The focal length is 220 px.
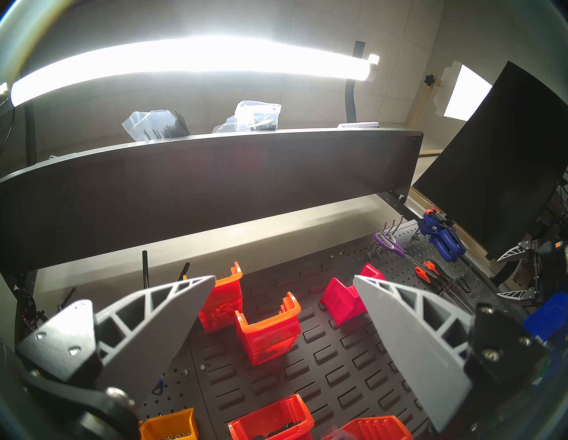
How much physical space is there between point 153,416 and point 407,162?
3.692 ft

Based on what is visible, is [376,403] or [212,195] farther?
[212,195]

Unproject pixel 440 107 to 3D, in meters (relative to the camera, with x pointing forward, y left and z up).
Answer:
(0.955, -0.799, 0.574)

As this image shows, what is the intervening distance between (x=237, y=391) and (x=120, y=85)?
169.4cm

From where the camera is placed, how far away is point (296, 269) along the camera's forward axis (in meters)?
0.607

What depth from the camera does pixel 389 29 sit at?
155.9 centimetres

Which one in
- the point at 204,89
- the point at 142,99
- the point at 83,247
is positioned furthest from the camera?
the point at 204,89

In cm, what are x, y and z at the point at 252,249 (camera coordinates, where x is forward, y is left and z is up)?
(78.0, 11.2, -10.5)

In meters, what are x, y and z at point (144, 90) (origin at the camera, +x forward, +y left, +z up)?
(1.227, 0.905, 0.848)

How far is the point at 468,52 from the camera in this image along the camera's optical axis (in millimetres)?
1539

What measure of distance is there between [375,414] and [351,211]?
80.3 cm

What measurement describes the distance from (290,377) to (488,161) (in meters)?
0.787

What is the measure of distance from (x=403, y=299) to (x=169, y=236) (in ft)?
2.042

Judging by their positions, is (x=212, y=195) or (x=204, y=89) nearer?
(x=212, y=195)

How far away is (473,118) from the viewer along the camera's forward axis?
574mm

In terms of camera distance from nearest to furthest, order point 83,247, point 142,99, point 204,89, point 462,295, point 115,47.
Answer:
point 115,47, point 83,247, point 462,295, point 142,99, point 204,89

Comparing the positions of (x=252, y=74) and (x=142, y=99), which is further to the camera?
(x=252, y=74)

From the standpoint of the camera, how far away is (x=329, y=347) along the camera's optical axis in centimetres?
46.4

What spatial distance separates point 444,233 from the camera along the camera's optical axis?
649 mm

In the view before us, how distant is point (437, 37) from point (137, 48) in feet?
9.423

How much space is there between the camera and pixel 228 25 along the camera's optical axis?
1.157 m

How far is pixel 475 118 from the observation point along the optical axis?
1.870ft

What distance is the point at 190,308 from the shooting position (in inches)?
3.61
